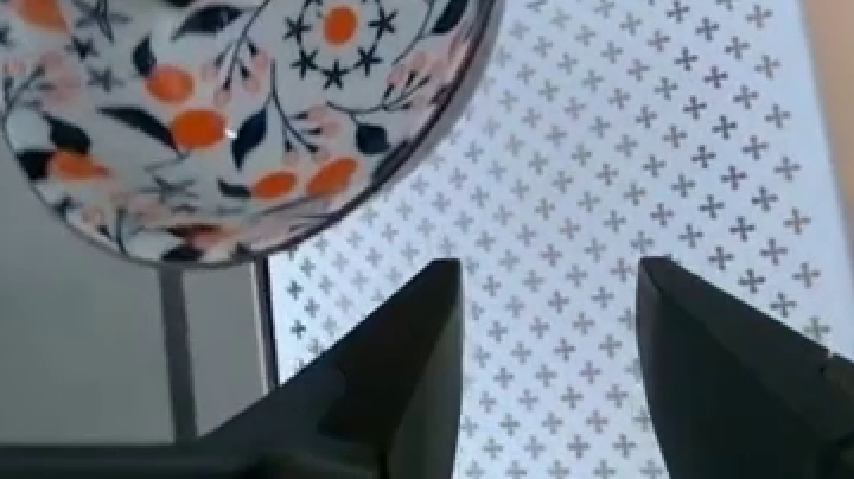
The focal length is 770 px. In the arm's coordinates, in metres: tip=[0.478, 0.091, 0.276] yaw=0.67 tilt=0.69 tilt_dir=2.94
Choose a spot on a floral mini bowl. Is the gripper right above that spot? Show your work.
Floral mini bowl: at (212, 119)
Going straight down, the gripper lands at: (794, 293)
Error right in the picture ≈ -0.100 m
Error up in the picture ≈ 0.042 m
Picture right, in the arm's axes = (cos(yaw), sin(yaw)) = (cos(0.67), sin(0.67)) = (0.784, 0.621)
Picture up, in the arm's axes = (-sin(yaw), cos(yaw)) = (-0.621, 0.784)
Move = error right · picture right + error up · picture up = -0.100 · (0.784, 0.621) + 0.042 · (-0.621, 0.784) = (-0.104, -0.029) m
Target = tip + move = (0.478, 0.091) + (-0.104, -0.029) = (0.374, 0.062) m
Distance to move = √((-0.104)² + (-0.029)²) = 0.108 m
Lined up (within 0.02 m)? 0.108 ≥ 0.02, so no
